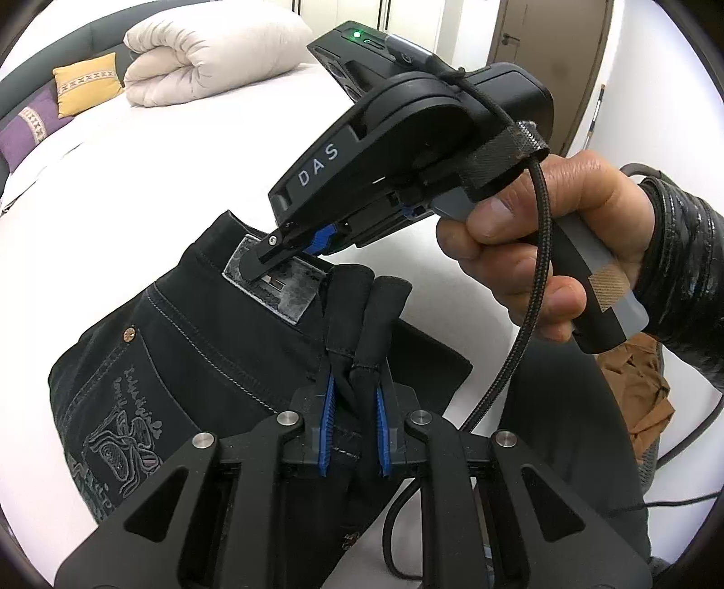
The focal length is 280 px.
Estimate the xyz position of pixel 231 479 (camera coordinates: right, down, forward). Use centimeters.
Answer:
(-3.3, 4.9, 5.8)

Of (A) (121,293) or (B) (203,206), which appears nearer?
(A) (121,293)

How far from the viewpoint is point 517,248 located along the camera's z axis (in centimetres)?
9.8

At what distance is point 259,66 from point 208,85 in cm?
22.5

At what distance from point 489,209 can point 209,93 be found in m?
0.888

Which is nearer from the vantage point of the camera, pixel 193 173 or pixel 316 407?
pixel 316 407

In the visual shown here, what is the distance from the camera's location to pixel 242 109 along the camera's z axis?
0.531m

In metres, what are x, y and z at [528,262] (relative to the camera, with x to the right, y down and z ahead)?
(0.068, -0.013, 0.094)

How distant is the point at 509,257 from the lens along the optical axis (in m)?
0.099

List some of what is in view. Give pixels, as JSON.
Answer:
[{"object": "rolled white duvet", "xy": [204, 55]}, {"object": "white bed", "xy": [136, 190]}]

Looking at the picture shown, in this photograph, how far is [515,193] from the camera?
84mm

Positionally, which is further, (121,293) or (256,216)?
(256,216)

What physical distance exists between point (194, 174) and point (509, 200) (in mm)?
430

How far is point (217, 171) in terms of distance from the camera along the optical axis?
354 mm

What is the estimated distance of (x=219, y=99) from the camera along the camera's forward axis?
60.2 centimetres

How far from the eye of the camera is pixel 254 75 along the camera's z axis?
0.687m

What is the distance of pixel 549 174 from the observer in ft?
0.270

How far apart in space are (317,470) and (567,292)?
4.22 inches
